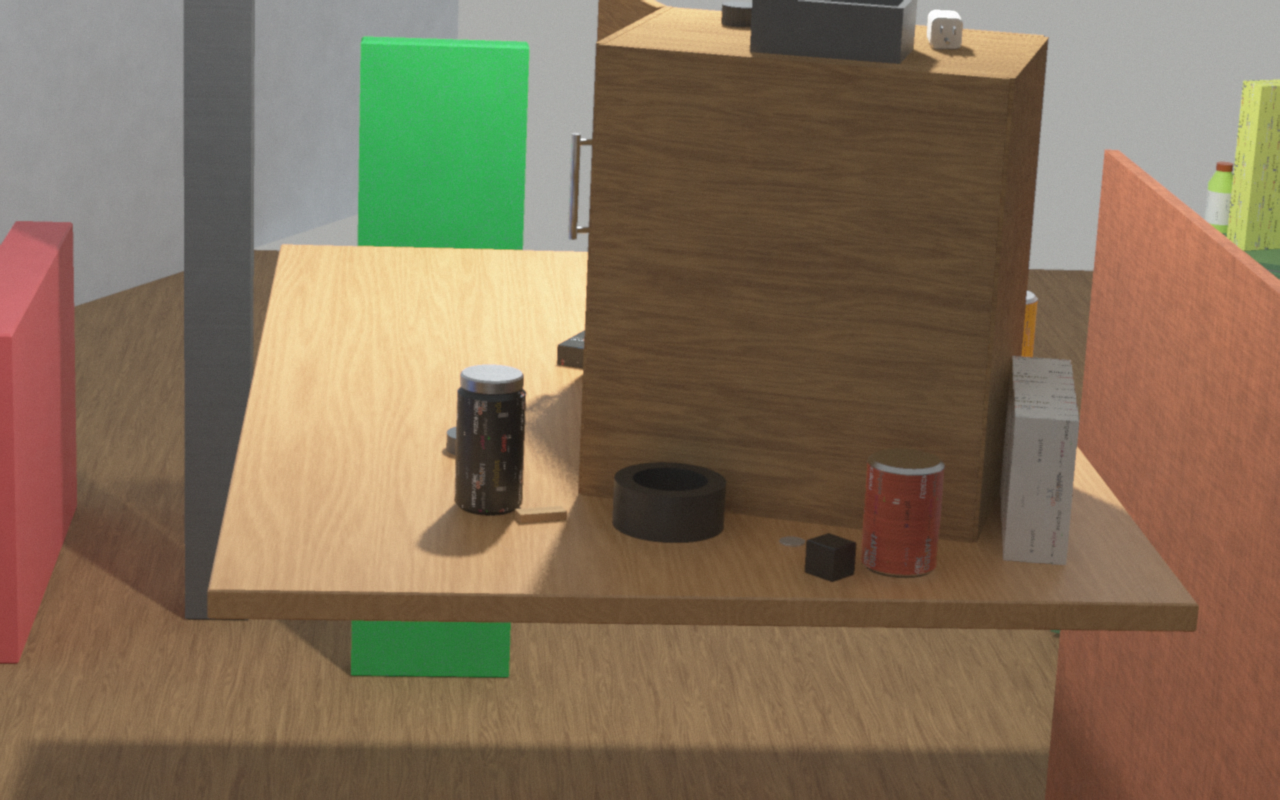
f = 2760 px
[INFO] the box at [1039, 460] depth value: 2.68m.
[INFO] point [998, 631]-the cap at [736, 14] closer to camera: The cap at [736, 14].
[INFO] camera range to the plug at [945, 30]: 2.78m.
